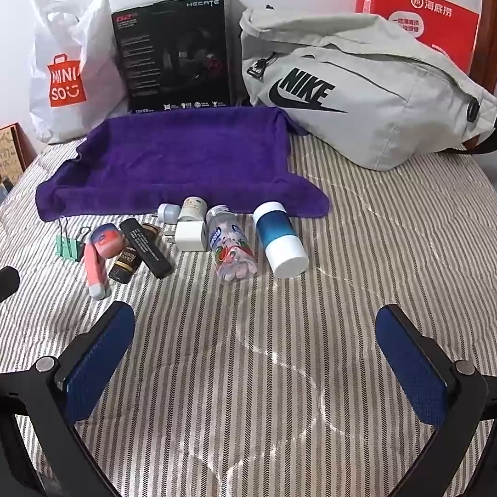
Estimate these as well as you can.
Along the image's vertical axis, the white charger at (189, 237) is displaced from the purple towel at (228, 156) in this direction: down.
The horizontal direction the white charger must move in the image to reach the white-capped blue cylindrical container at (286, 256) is right.
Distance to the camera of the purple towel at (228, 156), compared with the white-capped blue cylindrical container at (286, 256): farther.
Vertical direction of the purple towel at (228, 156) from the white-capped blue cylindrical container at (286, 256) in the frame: up
